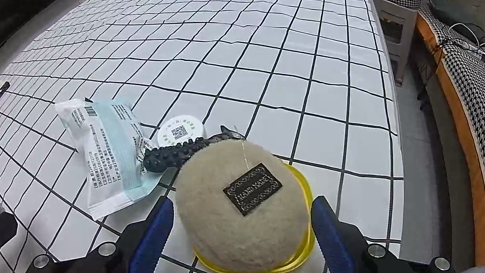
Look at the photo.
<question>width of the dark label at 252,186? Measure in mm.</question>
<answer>16 millimetres</answer>
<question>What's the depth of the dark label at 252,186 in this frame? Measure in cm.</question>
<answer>11.2 centimetres</answer>
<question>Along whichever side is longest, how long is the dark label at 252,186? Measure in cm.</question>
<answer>2.4 centimetres</answer>
